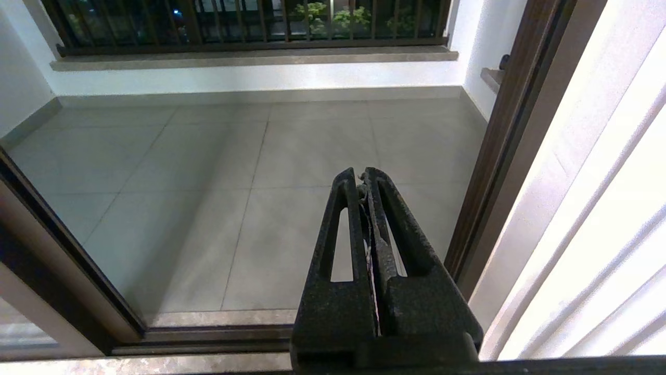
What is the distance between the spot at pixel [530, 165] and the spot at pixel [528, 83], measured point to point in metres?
around 0.115 m

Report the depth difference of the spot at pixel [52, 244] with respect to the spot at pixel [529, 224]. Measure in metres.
around 0.202 m

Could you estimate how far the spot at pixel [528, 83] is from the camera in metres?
around 0.456 m

